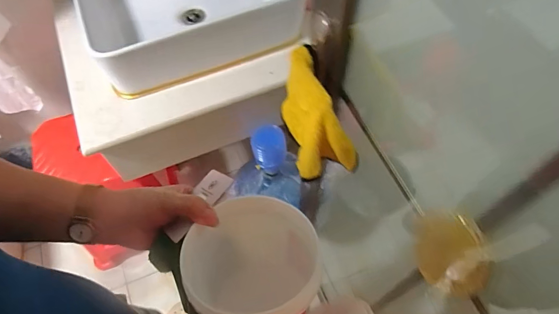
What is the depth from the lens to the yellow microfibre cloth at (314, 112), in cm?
50.8
